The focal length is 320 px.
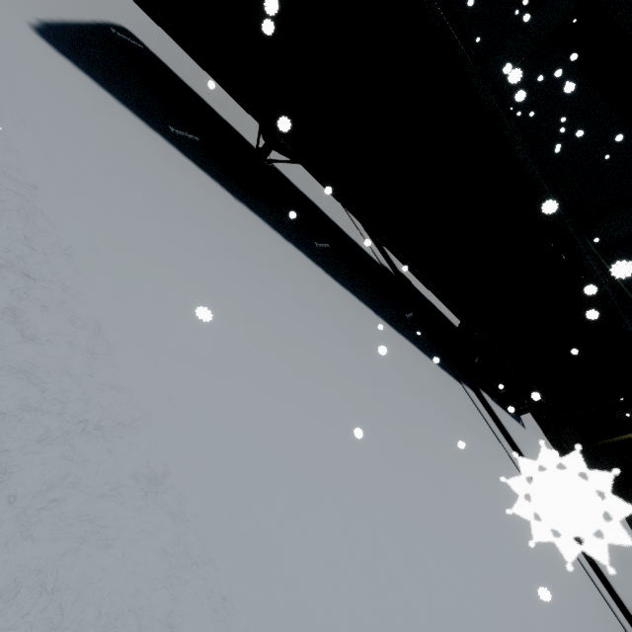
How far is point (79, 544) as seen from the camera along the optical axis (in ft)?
6.99

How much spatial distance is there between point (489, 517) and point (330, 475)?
4584mm

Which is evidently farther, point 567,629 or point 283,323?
point 567,629

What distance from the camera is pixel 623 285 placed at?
39.7 ft

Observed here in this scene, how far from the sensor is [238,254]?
523 centimetres

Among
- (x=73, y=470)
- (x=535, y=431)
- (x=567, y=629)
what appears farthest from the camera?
(x=535, y=431)

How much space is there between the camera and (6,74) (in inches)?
153

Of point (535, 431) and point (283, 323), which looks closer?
point (283, 323)

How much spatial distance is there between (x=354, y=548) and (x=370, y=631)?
73cm

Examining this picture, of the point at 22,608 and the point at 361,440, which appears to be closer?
the point at 22,608

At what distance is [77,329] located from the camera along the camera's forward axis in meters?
2.87

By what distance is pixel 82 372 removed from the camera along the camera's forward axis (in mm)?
2695

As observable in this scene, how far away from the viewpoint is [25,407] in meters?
2.31

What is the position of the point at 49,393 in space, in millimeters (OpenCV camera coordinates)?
(-2068, 602, 2455)

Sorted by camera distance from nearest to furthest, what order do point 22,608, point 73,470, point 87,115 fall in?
point 22,608
point 73,470
point 87,115

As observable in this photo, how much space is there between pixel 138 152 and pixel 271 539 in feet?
18.1

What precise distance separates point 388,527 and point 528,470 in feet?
15.9

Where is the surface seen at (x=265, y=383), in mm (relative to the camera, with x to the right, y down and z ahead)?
(-670, 891, 4164)

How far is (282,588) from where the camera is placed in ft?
9.84

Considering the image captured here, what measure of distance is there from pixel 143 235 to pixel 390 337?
567cm

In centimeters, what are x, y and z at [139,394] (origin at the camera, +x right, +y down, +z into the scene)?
(-168, 75, 302)

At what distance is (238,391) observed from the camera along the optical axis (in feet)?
12.5

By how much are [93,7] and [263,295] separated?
6.69 metres
